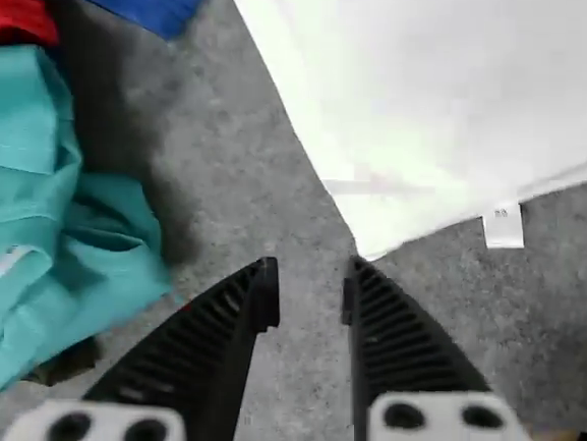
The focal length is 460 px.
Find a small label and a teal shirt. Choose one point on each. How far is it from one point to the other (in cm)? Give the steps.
Small label: at (503, 224), depth ~ 19.5 cm
Teal shirt: at (82, 231), depth ~ 19.3 cm
Gap across the image ~ 17.6 cm
Depth gap = 19.5 - 19.3 = 0.2 cm
Straight-line distance = sqrt(gap across the image**2 + depth gap**2) = sqrt(17.6**2 + 0.2**2) = 17.6 cm
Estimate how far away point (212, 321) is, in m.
0.103
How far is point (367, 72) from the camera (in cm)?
19.5
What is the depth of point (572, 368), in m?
0.201
